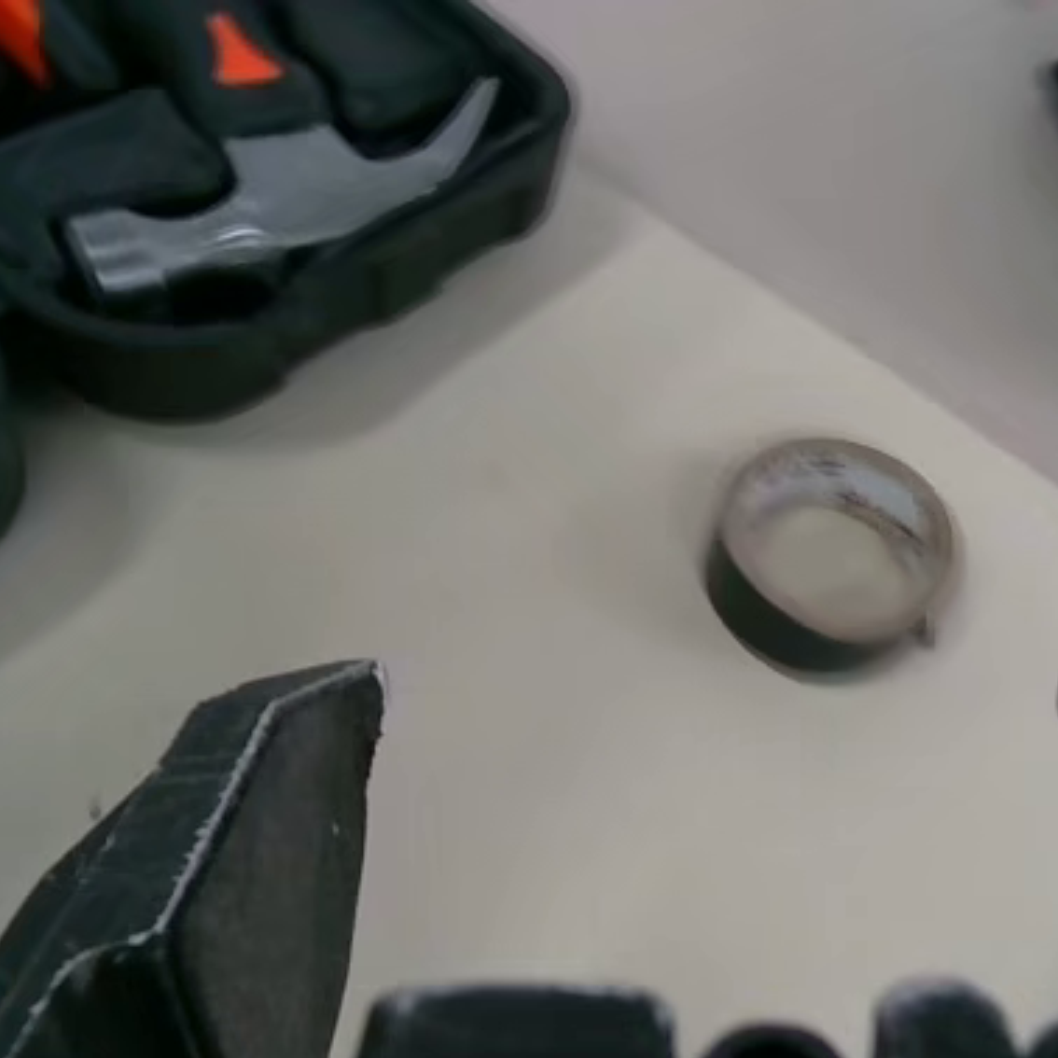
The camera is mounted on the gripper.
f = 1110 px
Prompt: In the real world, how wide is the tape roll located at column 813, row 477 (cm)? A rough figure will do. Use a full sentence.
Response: The true width of the tape roll located at column 813, row 477 is 5 cm.

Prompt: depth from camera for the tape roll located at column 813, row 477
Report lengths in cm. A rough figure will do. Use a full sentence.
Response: From where the picture was taken, the tape roll located at column 813, row 477 is about 24 cm away.

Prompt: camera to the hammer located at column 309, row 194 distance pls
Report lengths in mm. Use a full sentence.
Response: The camera is separated from the hammer located at column 309, row 194 by 232 mm.

